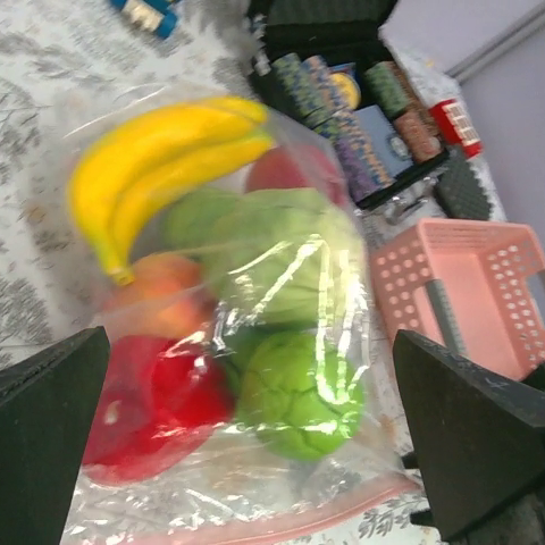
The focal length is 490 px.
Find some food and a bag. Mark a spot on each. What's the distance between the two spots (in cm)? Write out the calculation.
Food: at (301, 392), depth: about 26.4 cm
Bag: at (221, 426), depth: about 27.5 cm
Gap in the image plane: about 4.9 cm
Depth gap = 27.5 - 26.4 = 1.1 cm
Straight-line distance = sqrt(gap in the image plane^2 + depth gap^2) = sqrt(4.9^2 + 1.1^2) = 5.0 cm
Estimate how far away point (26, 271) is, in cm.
32.1
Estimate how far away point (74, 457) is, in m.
0.122
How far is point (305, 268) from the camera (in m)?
0.286
